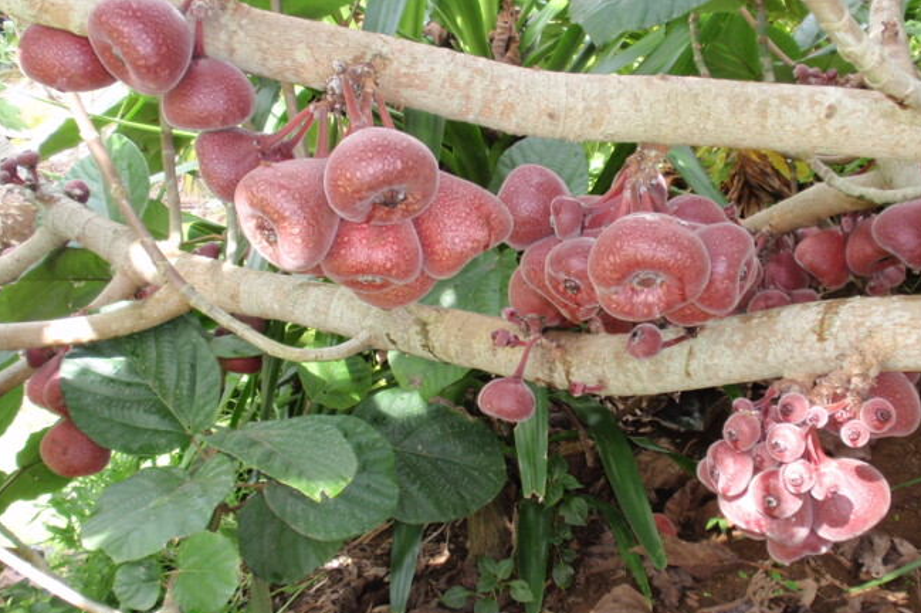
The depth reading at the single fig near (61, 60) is 41.7cm.
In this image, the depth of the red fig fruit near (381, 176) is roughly 38.2cm.
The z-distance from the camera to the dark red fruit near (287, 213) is 39.6cm.
